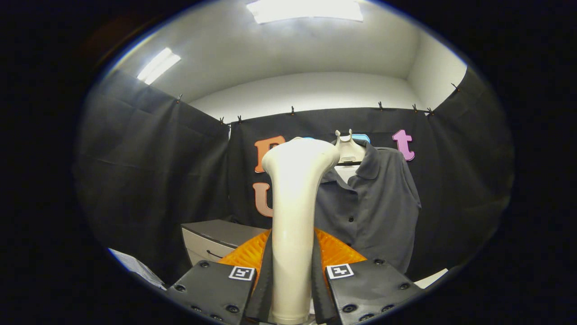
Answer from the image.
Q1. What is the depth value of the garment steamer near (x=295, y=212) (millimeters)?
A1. It's about 111 mm away.

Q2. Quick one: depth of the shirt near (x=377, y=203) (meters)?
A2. Roughly 0.375 m from the viewpoint.

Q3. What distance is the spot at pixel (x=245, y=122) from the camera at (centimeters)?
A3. That's 143.3 cm.

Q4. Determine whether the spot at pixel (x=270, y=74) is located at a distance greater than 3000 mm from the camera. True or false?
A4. false

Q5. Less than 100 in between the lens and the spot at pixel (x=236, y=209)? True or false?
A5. true

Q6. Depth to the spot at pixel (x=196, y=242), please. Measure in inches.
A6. 19.5 in, roughly.

